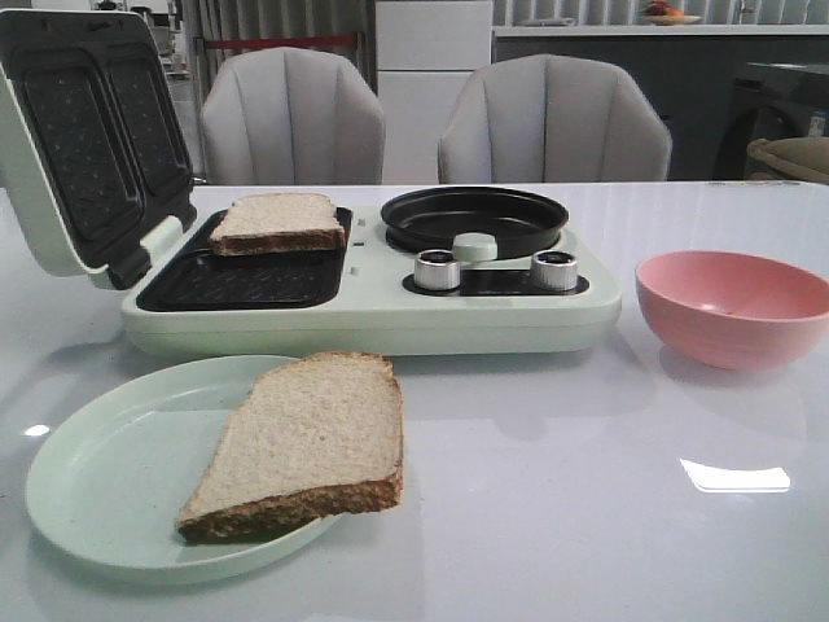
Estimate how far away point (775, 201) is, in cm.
89.6
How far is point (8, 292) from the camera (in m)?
0.615
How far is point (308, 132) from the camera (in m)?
1.794
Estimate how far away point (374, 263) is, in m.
0.508
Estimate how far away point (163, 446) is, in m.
0.375
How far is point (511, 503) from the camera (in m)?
0.342
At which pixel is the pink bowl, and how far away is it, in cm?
(723, 309), 51.9 cm
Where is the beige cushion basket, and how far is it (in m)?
(806, 157), 1.559 m
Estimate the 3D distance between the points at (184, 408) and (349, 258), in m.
0.176
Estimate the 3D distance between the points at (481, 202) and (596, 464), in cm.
33.5
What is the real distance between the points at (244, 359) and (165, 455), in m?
0.087
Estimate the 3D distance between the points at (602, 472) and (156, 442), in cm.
26.2
